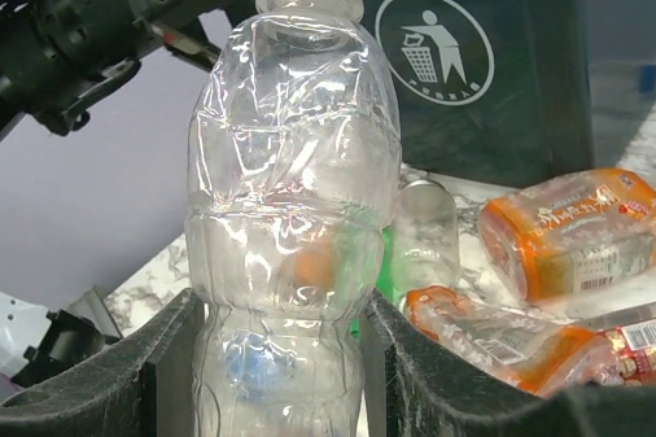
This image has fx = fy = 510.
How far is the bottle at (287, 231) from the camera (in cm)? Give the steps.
True span ≈ 5.0 cm
Edges: (186, 228), (380, 234)
Span in the image = √((380 - 186)² + (234 - 228)²) = 194 px
Distance = focal length × true span / span in the image = 510 × 5.0 / 194 = 13.1 cm
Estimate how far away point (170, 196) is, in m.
0.864
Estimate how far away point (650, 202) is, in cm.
43.5
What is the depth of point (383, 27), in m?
0.511
